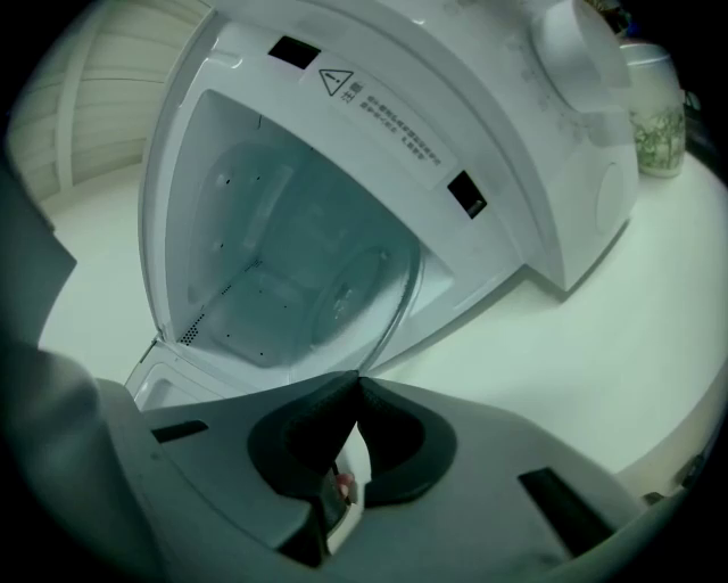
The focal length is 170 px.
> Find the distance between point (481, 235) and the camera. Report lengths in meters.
0.08 m
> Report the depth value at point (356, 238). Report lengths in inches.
13 in
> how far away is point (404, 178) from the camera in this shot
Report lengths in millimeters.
67 mm
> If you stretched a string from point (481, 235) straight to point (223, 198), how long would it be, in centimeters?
25 cm
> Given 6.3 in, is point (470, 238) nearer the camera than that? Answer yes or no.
yes
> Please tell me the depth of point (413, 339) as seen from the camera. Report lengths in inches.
6 in
